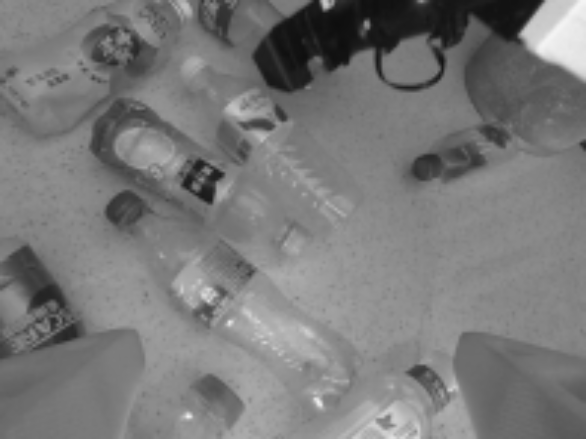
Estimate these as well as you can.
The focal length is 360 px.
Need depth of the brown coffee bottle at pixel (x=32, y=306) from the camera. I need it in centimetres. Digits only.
23.0
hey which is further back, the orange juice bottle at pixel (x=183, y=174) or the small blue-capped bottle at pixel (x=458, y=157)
small blue-capped bottle
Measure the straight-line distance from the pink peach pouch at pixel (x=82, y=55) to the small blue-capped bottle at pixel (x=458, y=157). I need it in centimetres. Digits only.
40.5
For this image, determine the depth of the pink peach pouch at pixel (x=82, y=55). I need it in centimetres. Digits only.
31.3
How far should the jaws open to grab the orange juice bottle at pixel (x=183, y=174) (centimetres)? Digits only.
5.3
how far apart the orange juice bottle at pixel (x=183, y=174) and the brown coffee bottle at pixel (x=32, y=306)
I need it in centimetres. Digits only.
14.0
